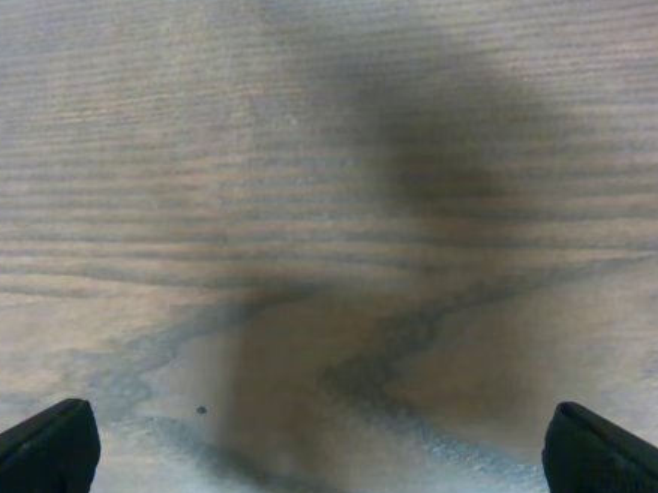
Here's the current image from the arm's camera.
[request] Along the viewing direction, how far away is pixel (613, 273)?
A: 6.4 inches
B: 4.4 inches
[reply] A
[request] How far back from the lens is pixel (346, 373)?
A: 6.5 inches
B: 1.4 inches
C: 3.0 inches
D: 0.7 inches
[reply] A
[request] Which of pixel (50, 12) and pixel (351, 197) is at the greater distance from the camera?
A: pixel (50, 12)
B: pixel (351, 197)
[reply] A
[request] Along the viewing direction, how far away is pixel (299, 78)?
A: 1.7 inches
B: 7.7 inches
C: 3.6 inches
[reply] B
